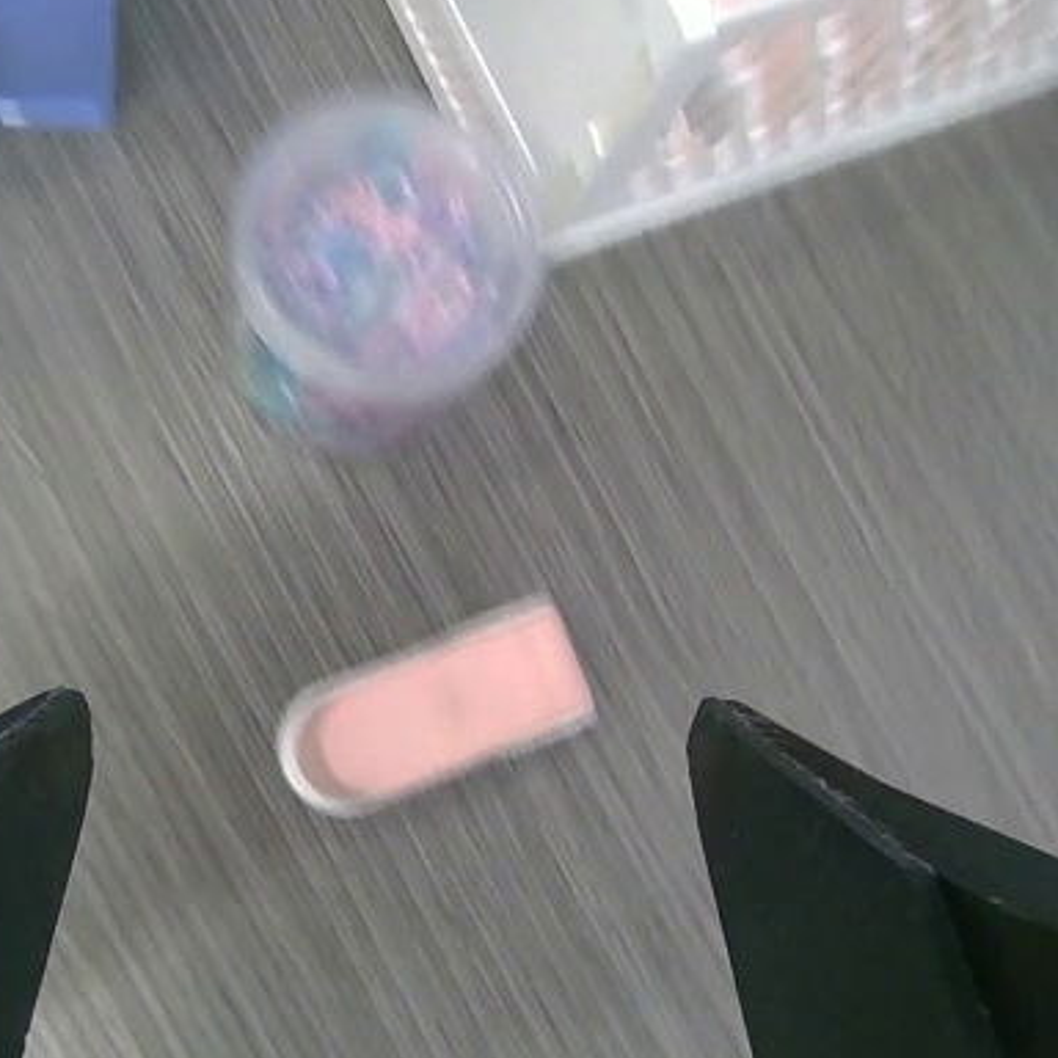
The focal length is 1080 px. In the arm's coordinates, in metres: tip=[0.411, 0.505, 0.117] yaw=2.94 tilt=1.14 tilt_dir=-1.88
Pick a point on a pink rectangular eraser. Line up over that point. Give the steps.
Pink rectangular eraser: pixel (494, 690)
Spot straight below the gripper: (326, 758)
Gap right in the image ≈ 0.033 m
Gap up in the image ≈ 0.015 m
Image right, in the arm's axes = (cos(yaw), sin(yaw)) = (cos(2.94), sin(2.94)) = (-0.980, 0.200)
Image up, in the arm's axes = (-sin(yaw), cos(yaw)) = (-0.200, -0.980)
Move = gap right · image right + gap up · image up = 0.033 · (-0.980, 0.200) + 0.015 · (-0.200, -0.980) = (-0.035, -0.008) m
New position = tip + move = (0.411, 0.505) + (-0.035, -0.008) = (0.376, 0.497) m
Length of the move = √((-0.035)² + (-0.008)²) = 0.036 m
Lined up already (within 0.02 m)? 0.036 ≥ 0.02, so no
